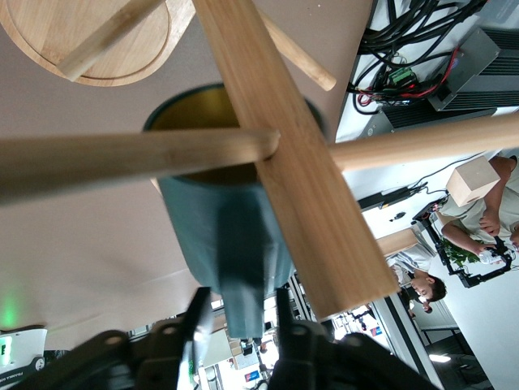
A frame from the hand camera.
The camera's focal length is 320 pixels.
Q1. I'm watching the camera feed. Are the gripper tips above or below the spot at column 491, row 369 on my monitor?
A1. above

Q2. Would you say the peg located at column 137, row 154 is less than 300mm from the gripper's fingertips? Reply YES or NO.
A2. YES

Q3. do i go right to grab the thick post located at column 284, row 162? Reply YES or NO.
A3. YES

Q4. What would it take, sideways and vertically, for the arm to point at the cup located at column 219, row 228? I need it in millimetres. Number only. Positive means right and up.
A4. [-5, +56]

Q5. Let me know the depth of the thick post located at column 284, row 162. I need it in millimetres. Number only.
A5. 96

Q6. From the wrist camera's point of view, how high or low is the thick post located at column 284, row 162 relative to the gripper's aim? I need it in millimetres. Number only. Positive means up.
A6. +79

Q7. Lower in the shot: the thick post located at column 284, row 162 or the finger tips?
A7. the finger tips

